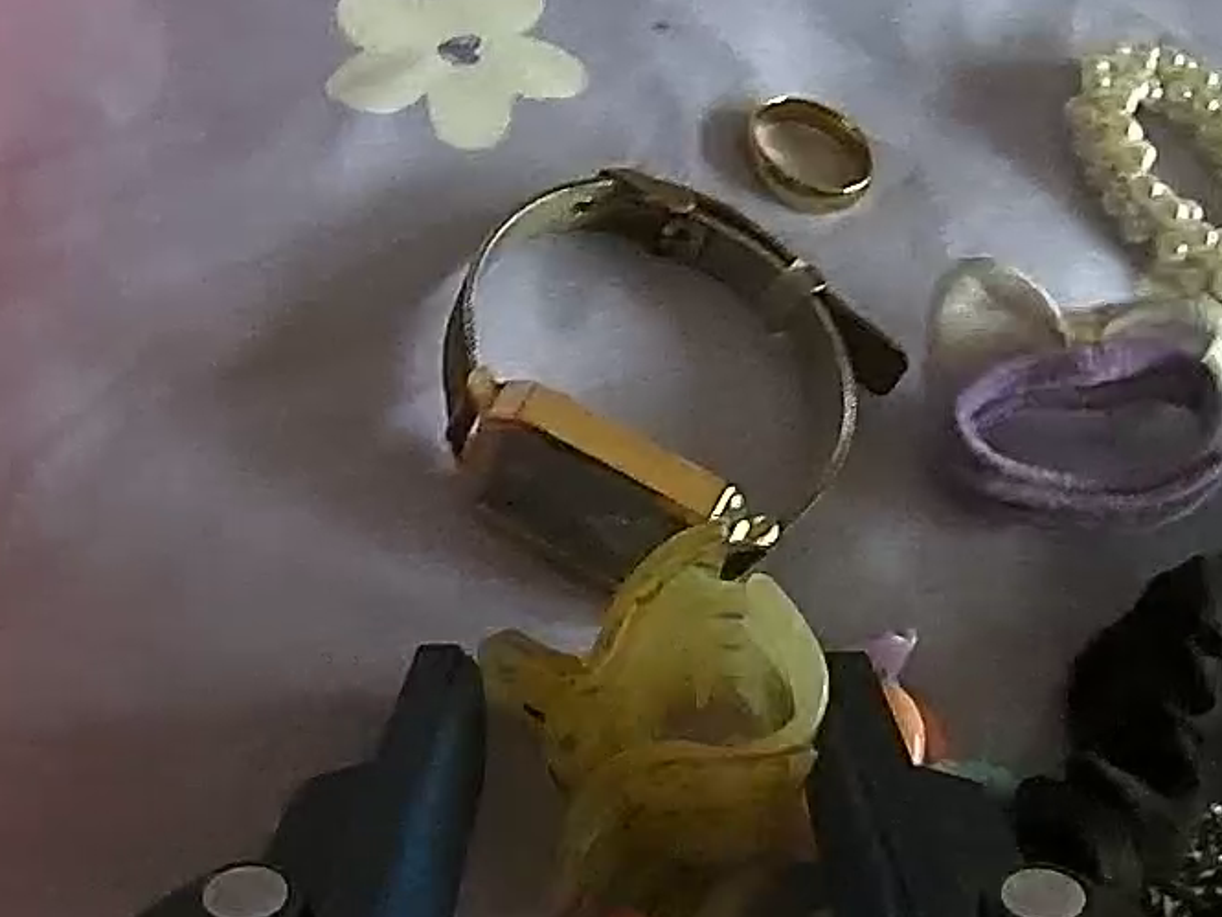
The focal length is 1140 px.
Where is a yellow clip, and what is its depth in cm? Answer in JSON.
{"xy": [677, 732], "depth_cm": 11.0}
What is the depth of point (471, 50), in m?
0.181
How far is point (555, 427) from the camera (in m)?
0.131
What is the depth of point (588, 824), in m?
0.113
